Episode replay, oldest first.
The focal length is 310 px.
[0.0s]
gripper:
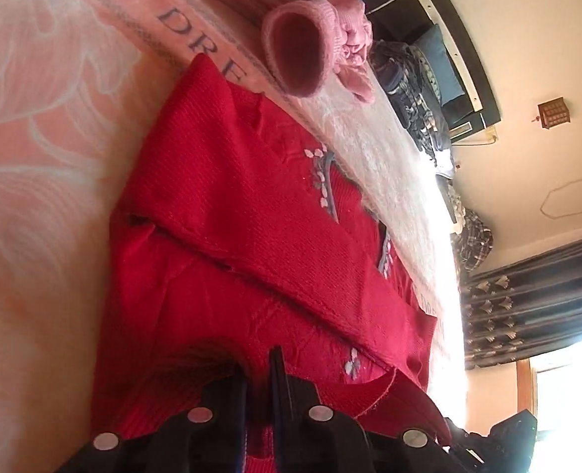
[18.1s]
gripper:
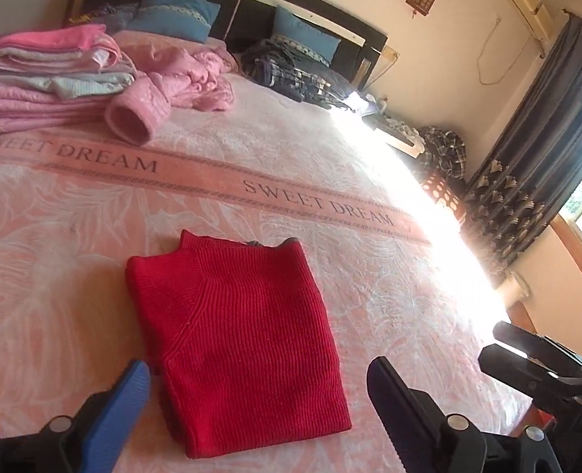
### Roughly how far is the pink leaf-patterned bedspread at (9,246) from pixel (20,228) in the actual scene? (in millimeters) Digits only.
36

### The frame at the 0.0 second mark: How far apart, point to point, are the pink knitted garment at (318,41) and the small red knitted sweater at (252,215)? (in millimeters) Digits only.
228

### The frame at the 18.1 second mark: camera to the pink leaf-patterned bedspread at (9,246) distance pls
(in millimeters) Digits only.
273

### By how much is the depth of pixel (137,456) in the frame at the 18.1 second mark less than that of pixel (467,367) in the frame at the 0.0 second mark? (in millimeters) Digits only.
1968

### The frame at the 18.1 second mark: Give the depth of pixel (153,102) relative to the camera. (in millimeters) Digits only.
587

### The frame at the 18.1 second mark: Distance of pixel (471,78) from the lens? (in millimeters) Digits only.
2058

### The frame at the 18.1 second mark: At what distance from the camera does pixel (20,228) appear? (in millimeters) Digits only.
300

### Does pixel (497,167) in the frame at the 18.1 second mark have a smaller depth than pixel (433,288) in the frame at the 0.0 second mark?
no

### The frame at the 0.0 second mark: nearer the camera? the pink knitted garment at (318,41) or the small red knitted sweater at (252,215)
small red knitted sweater

